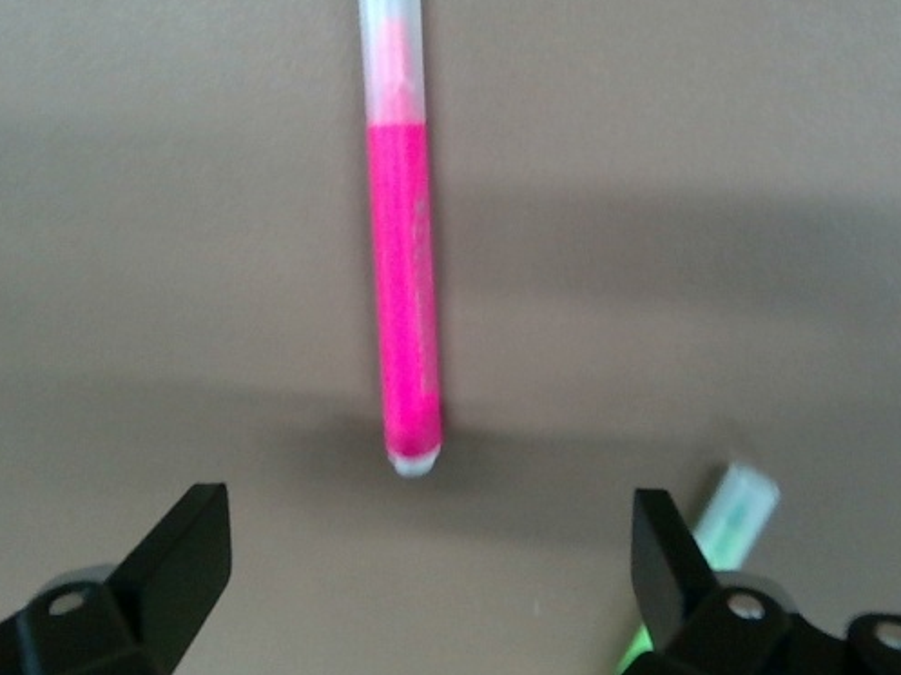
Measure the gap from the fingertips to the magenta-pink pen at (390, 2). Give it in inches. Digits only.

4.8

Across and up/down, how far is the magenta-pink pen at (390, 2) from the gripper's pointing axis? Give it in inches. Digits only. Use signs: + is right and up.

[-0.5, 4.7]

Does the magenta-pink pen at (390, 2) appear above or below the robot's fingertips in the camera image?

above

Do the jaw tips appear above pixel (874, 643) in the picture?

yes

